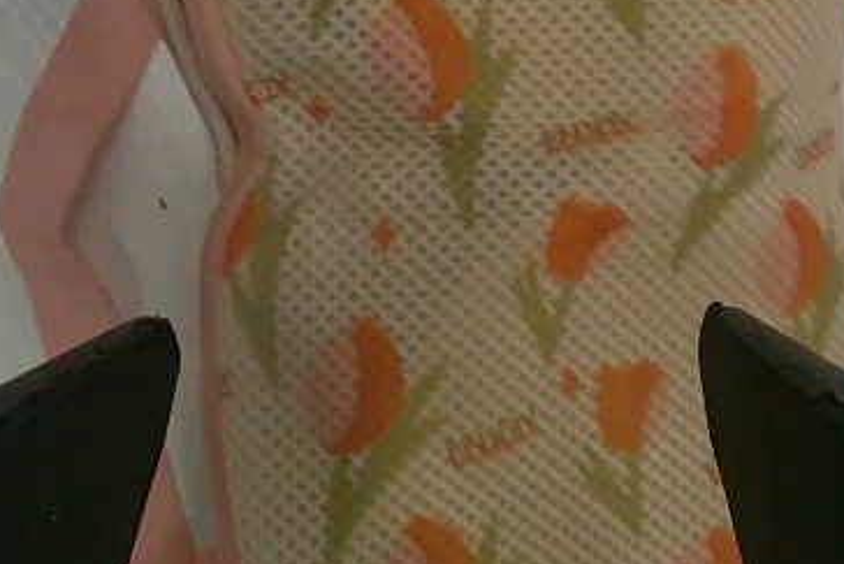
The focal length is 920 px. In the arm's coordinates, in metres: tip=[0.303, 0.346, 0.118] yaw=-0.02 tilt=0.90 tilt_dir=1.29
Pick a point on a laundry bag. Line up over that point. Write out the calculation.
Laundry bag: at (511, 184)
Where the gripper would land: (356, 292)
Offset right in the picture ≈ 0.037 m
Offset up in the picture ≈ 0.025 m
Picture right, in the arm's axes = (cos(yaw), sin(yaw)) = (cos(-0.02), sin(-0.02)) = (1.000, -0.020)
Picture up, in the arm's axes = (-sin(yaw), cos(yaw)) = (0.020, 1.000)
Move = offset right * picture right + offset up * picture up = 0.037 * (1.000, -0.020) + 0.025 * (0.020, 1.000) = (0.037, 0.024) m
New position = tip + move = (0.303, 0.346) + (0.037, 0.024) = (0.340, 0.370) m
Length of the move = sqrt(0.037^2 + 0.024^2) = 0.044 m
Lined up before moving (within 0.02 m)? 0.044 >= 0.02, so no
